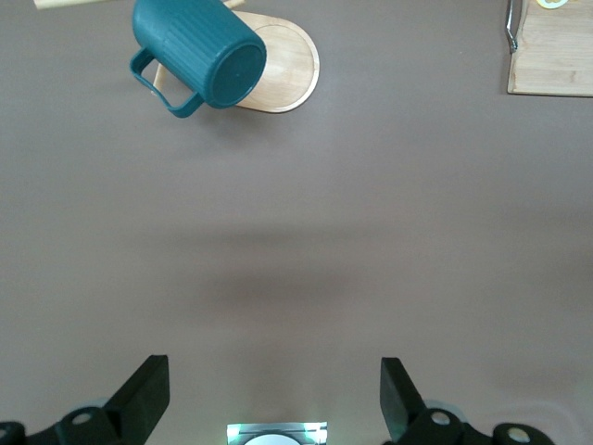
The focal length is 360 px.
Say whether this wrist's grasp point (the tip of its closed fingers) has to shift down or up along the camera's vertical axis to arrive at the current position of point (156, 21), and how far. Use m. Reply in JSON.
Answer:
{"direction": "up", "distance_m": 0.239}

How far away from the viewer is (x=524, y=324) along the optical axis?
0.68 m

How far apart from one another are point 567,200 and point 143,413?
0.74m

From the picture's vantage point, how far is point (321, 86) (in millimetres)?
566

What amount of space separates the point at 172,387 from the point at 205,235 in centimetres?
30.1

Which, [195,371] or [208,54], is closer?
[208,54]

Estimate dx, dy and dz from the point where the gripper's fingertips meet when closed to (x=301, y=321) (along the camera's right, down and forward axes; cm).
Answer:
(1.4, 11.0, 48.7)

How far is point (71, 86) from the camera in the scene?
1.793ft

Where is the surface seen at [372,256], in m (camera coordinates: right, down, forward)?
(0.127, 0.053, 0.632)

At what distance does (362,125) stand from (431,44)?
0.534 ft

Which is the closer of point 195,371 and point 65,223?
point 65,223

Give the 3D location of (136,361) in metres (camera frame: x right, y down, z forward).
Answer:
(-0.297, 0.245, 0.650)

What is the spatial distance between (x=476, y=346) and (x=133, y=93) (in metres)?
0.75

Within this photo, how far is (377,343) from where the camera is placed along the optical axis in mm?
669

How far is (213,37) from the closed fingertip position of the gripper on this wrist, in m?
0.26

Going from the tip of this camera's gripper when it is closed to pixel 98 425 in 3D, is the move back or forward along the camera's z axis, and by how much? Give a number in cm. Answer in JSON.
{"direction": "back", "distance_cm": 6.5}

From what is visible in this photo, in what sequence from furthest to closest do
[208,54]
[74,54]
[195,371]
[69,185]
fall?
[195,371] → [69,185] → [74,54] → [208,54]

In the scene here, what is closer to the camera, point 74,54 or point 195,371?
point 74,54

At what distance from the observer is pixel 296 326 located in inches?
25.69

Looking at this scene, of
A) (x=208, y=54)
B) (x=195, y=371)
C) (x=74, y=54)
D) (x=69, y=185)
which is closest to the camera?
(x=208, y=54)

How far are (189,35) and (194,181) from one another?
312 mm

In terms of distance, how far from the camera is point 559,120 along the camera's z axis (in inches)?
23.55

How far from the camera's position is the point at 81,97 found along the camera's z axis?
0.55m

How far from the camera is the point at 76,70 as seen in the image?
21.34 inches

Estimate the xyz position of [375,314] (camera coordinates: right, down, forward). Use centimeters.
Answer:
(13.9, 16.2, 65.6)

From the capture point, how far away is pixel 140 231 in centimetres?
60.0

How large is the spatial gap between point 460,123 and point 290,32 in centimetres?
31.1
